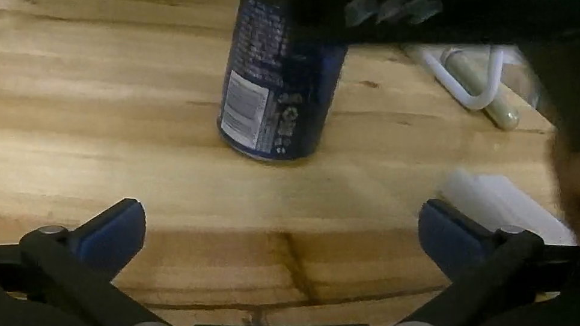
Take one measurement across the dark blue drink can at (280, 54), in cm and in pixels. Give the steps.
Physical span ≈ 6.1 cm
Edge pixels: (230, 44), (341, 66)
Apparent span = sqrt((341 - 230)^2 + (66 - 44)^2) = 113 px
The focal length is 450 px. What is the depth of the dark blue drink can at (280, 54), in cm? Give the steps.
Depth = focal length * physical span / apparent span = 450 * 6.1 / 113 = 24.3 cm
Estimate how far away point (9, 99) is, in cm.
24.4
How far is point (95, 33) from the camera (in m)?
0.363
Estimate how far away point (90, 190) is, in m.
0.198
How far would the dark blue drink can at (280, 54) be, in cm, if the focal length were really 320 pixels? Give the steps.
Depth = focal length * physical span / apparent span = 320 * 6.1 / 113 = 17.3 cm
